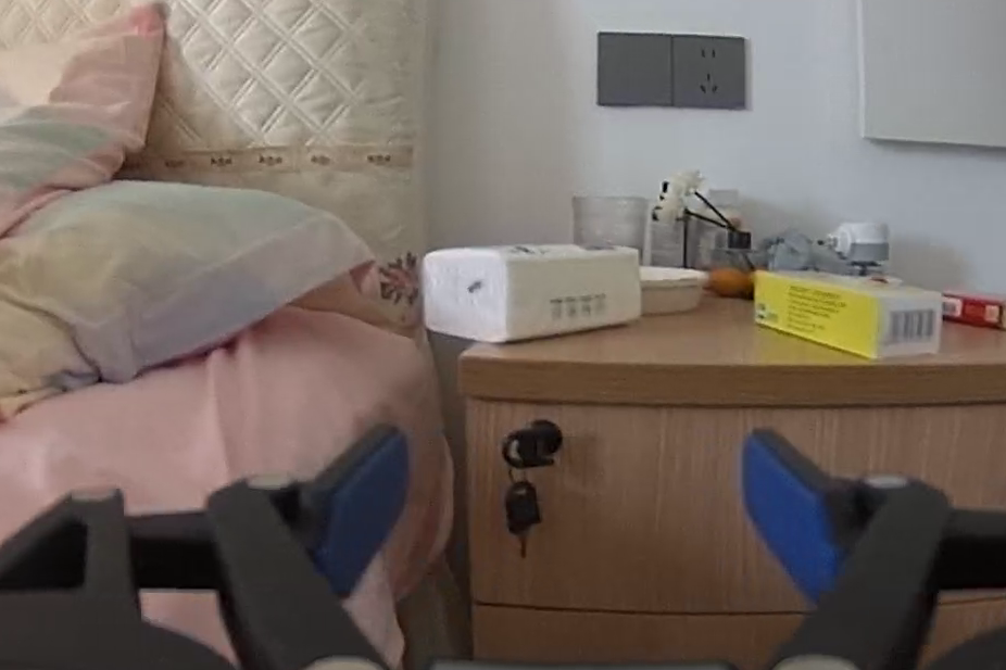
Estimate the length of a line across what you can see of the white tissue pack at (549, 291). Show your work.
Physical size ≈ 16.1 cm
Edges: (422, 298), (640, 287)
Apparent size = √((640 - 422)² + (298 - 287)²) = 218 px
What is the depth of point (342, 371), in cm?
57.1
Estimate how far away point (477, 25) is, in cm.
91.0
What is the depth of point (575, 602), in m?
0.490
